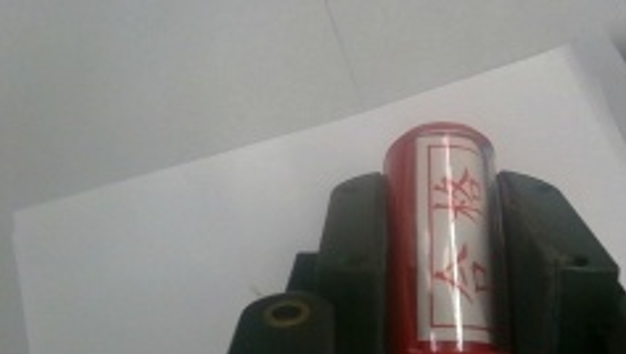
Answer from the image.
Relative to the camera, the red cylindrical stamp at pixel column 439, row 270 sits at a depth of 3.4 in.
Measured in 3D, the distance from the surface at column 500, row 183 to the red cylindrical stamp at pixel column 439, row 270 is 0.8 in.
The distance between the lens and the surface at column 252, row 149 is 6.0 in.
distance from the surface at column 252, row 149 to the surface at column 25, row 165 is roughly 2.4 in
